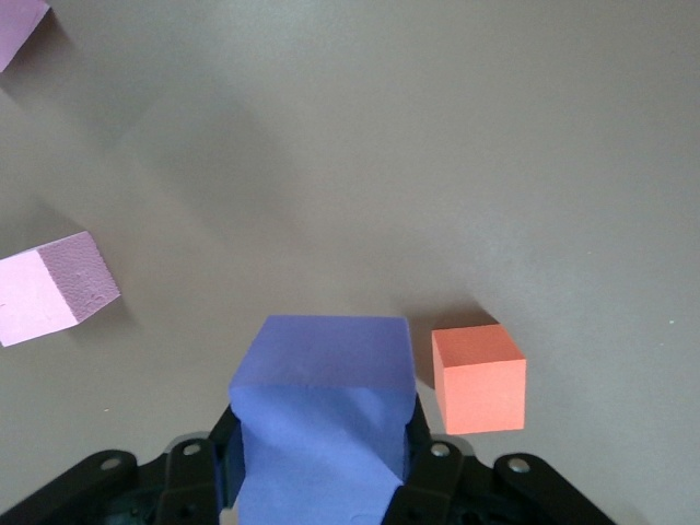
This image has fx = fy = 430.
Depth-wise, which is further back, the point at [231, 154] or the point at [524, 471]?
The point at [231, 154].
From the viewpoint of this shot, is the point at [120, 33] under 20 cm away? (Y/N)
N.
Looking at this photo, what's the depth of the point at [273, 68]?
30.7 cm.
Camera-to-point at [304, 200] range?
33.5 cm.
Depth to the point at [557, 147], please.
32.1 cm.
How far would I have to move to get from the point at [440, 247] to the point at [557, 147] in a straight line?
11.6 cm.
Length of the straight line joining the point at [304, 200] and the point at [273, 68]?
9.8 cm.
